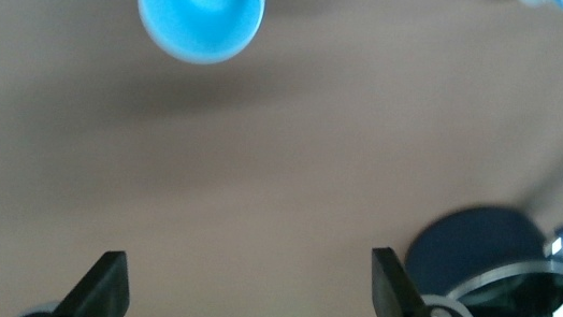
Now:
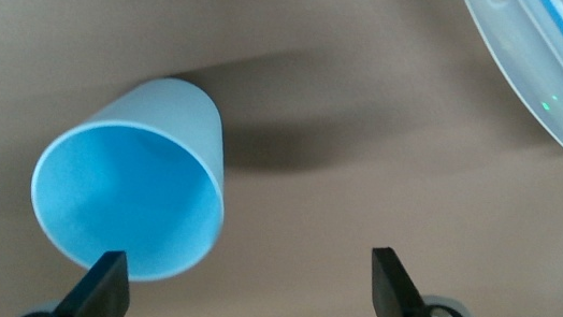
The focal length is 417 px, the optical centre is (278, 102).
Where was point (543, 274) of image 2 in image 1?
[494, 96]
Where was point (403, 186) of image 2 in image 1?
[388, 23]
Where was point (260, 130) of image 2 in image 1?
out of view
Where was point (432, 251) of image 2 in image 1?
[411, 78]
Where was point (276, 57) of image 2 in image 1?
out of view
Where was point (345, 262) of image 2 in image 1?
[346, 89]
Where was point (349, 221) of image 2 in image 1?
[349, 54]
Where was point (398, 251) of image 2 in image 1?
[385, 79]
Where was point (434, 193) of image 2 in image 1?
[411, 29]
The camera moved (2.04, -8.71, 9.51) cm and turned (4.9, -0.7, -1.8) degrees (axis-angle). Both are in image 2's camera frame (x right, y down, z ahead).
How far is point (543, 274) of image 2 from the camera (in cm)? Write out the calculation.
Same point in image 1: (494, 96)
Lens distortion: small
Corrected for the turn = (494, 96) rotated by (-4.9, 0.7, 1.8) degrees = (501, 139)
Parallax in y = 139 - 274 = -135 px
Pixels from centre = 139 - 102 = 37 px
Depth = (focal length * move down - pixels from centre * move ahead) / parallax = (417 * (-8.71) - 37 * 9.51) / (-135) = (-3632.07 - 351.87) / (-135) = -3983.94 / (-135) = 29.5 cm
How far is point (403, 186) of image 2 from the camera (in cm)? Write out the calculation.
Same point in image 1: (388, 23)
Lens distortion: small
Corrected for the turn = (388, 23) rotated by (-4.9, 0.7, 1.8) degrees = (394, 63)
Parallax in y = 63 - 186 = -123 px
Pixels from centre = 63 - 102 = -39 px
Depth = (focal length * move down - pixels from centre * move ahead) / parallax = (417 * (-8.71) - (-39) * 9.51) / (-123) = (-3632.07 - (-370.89)) / (-123) = -3261.18 / (-123) = 26.5 cm
